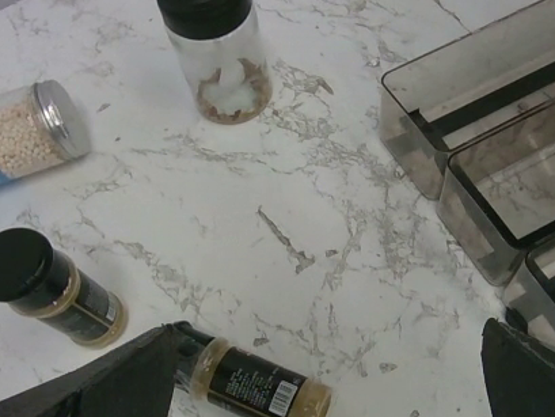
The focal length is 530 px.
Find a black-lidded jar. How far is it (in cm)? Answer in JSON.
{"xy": [19, 269], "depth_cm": 27.0}
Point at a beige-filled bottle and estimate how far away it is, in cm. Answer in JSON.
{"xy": [221, 374], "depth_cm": 31.0}
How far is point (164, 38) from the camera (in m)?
0.47
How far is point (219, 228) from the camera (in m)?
0.39
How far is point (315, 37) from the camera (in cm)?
46.4
